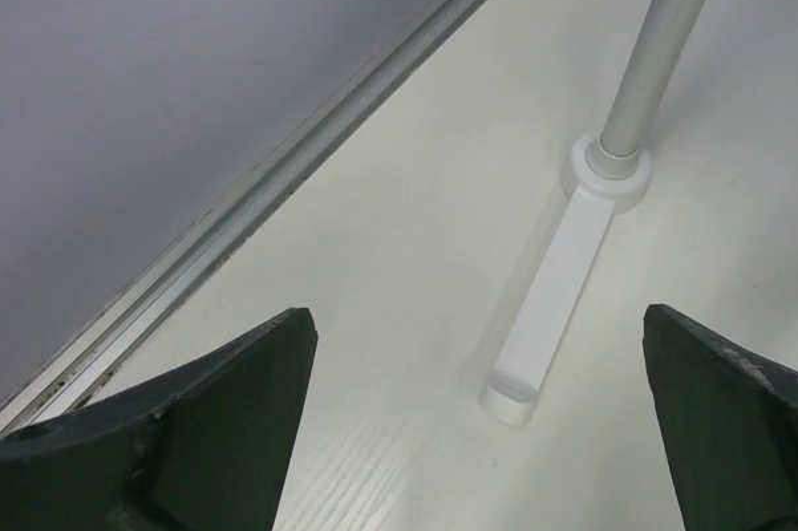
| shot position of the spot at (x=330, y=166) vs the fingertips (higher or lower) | higher |
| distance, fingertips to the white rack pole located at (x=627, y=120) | 23.0 cm |
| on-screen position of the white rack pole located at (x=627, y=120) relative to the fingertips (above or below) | above |
